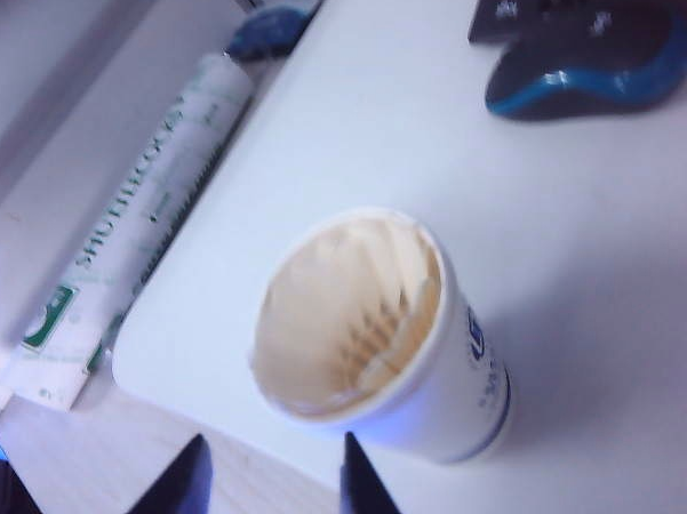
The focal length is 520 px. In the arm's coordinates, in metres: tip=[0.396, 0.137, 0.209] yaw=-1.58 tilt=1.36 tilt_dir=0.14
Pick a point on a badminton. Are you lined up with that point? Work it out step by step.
Badminton: pixel (356, 310)
Where the gripper would land if lowered vertically: below the picture
Offset right in the picture ≈ -0.014 m
Offset up in the picture ≈ 0.066 m
Picture right, in the arm's axes = (cos(yaw), sin(yaw)) = (cos(-1.58), sin(-1.58)) = (-0.009, -1.000)
Picture up, in the arm's axes = (-sin(yaw), cos(yaw)) = (1.000, -0.009)
Move = offset right × picture right + offset up × picture up = -0.014 × (-0.009, -1.000) + 0.066 × (1.000, -0.009) = (0.066, 0.013) m
Target = tip + move = (0.396, 0.137) + (0.066, 0.013) = (0.462, 0.150) m
Distance to move = √(0.066² + 0.013²) = 0.067 m
Lined up (within 0.02 m)? 0.067 ≥ 0.02, so no
